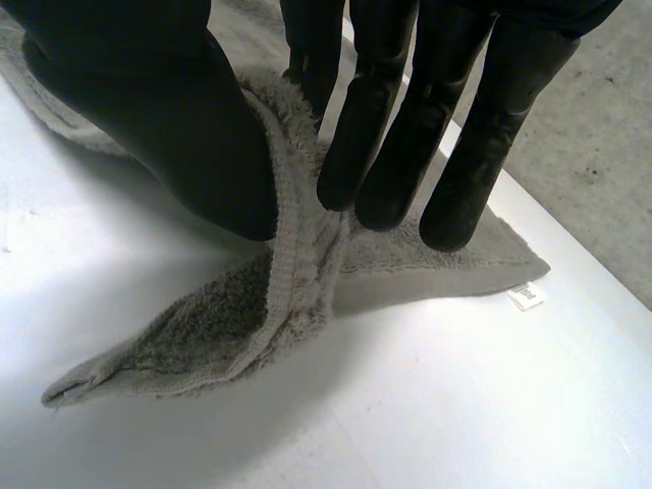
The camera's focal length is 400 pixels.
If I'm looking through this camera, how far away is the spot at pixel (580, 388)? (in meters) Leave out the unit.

0.337

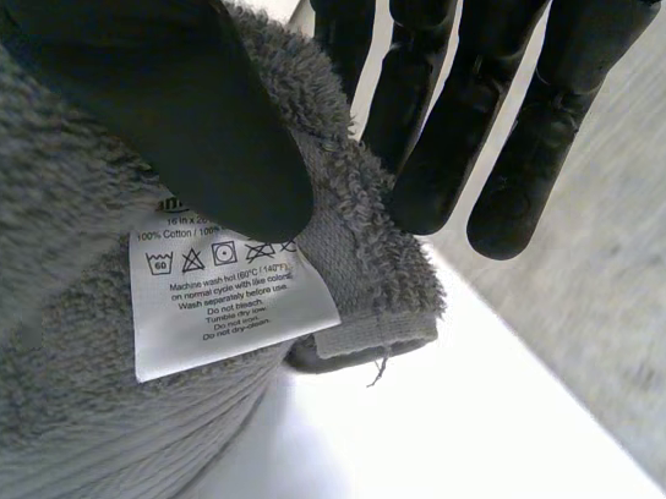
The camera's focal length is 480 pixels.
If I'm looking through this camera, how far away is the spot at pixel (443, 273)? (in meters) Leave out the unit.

0.614

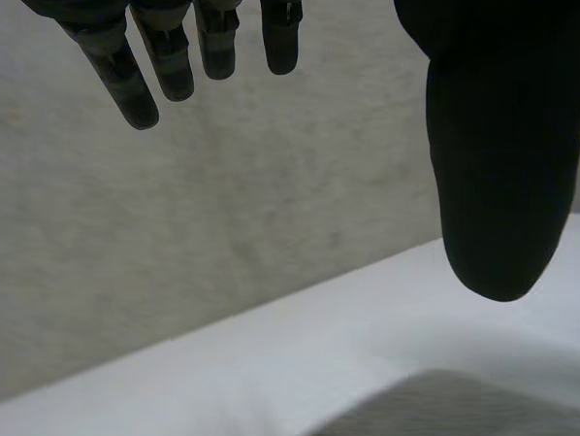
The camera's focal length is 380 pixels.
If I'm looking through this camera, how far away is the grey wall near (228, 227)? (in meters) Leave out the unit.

0.672

